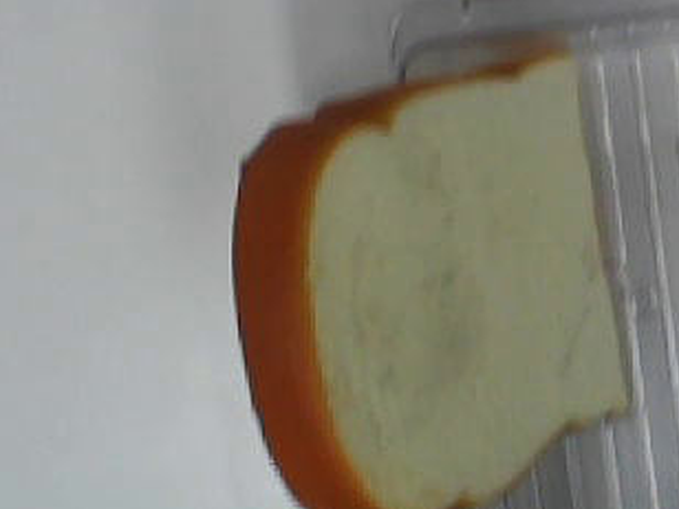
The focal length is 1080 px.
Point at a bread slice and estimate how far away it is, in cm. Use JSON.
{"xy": [426, 309], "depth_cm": 23.3}
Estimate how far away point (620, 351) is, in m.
0.326
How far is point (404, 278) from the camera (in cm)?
22.7
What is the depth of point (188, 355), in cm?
32.6
